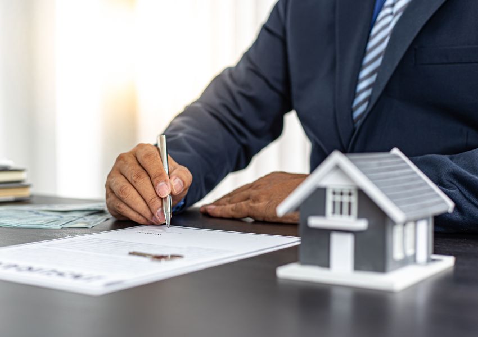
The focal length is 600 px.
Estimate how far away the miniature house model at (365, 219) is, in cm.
59.0
